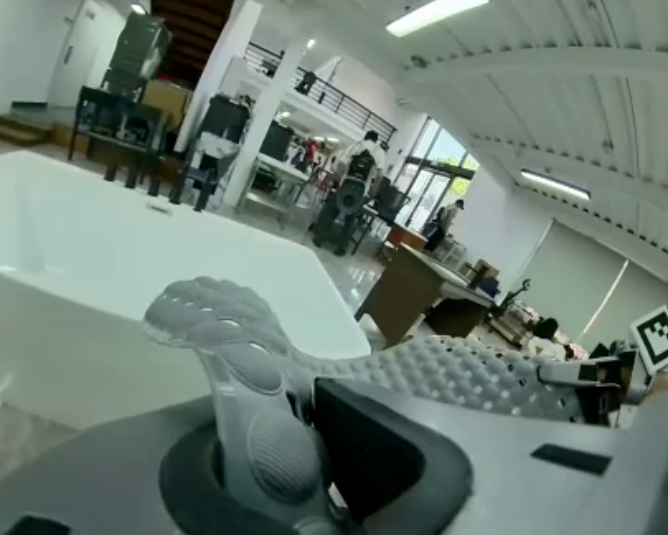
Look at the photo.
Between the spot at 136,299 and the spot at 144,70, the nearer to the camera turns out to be the spot at 136,299.
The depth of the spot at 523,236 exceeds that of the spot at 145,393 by three hundred ninety-eight centimetres.
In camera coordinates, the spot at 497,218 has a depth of four hundred ninety centimetres.
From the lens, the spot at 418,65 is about two hundred twenty-one centimetres away.
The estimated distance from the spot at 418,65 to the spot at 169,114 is two hundred ninety-six centimetres.
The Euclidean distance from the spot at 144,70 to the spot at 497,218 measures six hundred seventy-one centimetres.
